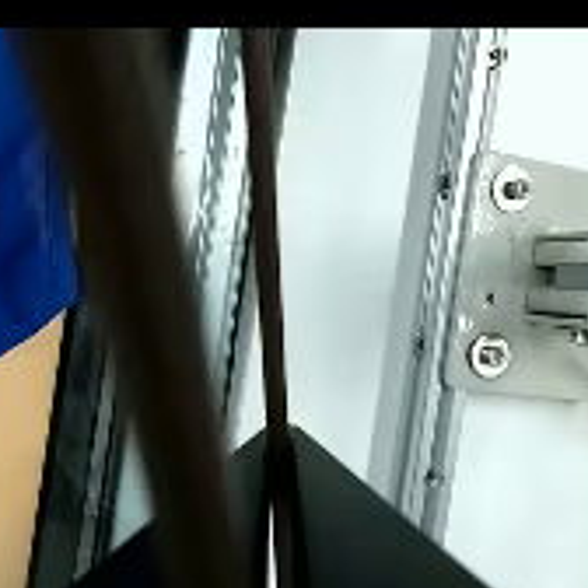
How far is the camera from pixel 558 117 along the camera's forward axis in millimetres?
387

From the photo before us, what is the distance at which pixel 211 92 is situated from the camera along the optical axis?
1.106ft

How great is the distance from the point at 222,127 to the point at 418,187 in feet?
0.290

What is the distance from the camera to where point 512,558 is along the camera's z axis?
389mm

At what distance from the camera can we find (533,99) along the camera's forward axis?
1.251ft

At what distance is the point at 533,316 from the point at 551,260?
25mm

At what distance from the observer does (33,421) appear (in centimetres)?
32.1

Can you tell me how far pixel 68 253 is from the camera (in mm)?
311

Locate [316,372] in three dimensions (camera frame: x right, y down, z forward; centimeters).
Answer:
(1.0, 3.3, 35.4)

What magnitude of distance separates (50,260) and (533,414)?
22.6 centimetres

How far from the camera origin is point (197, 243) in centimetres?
34.2

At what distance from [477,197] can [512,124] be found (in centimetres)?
4.1

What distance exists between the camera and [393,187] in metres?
0.362

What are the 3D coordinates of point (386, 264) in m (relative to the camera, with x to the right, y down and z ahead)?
(0.040, -0.013, 0.362)

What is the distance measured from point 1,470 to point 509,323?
22.0 centimetres

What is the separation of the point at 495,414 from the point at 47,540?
0.660 ft

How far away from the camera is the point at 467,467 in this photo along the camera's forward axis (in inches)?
14.82

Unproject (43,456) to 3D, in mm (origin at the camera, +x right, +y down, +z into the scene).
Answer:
(-98, 64, 324)
